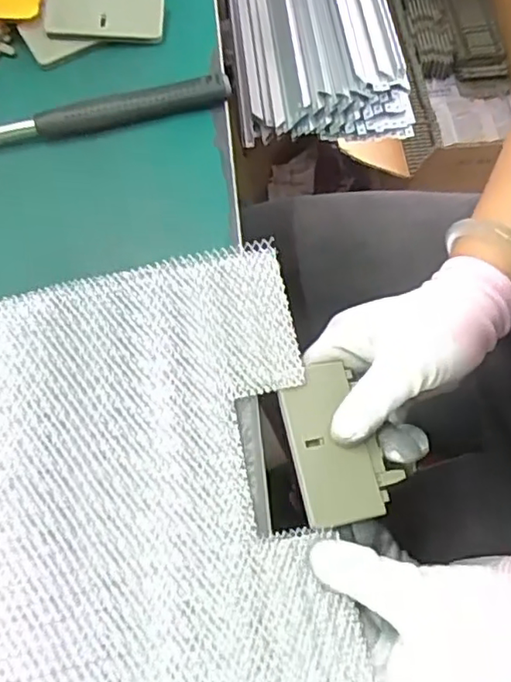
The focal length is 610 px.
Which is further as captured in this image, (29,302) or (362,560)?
(29,302)

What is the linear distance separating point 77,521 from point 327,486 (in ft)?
0.416

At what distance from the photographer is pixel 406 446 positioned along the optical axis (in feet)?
1.104

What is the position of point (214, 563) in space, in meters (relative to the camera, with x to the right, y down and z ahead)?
(-0.019, 0.107, 0.312)

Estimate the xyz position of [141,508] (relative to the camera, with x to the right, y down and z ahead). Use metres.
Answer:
(-0.057, 0.083, 0.322)

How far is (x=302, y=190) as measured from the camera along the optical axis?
47.97 inches

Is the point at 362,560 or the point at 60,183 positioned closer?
the point at 362,560

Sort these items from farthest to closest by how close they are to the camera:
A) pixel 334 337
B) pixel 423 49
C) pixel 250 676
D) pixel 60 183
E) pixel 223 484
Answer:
1. pixel 423 49
2. pixel 60 183
3. pixel 334 337
4. pixel 223 484
5. pixel 250 676

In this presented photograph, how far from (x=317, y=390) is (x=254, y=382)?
36 millimetres

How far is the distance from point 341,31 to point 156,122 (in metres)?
0.586

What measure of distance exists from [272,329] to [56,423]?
0.127 metres

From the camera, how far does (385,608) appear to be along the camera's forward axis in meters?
0.298

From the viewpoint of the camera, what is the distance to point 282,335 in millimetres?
352

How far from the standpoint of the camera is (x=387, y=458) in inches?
13.57

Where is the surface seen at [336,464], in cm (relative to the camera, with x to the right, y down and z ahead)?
(4.4, 6.5, 33.3)

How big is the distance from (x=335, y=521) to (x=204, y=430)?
8.3 cm

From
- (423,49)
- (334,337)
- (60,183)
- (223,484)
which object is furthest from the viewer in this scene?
(423,49)

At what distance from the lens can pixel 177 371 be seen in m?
0.349

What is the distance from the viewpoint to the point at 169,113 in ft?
1.371

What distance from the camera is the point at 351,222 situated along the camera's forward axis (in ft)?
1.853

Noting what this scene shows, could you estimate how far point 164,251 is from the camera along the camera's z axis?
48.0 cm

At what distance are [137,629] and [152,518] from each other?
4.9cm

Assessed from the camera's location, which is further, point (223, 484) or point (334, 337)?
point (334, 337)
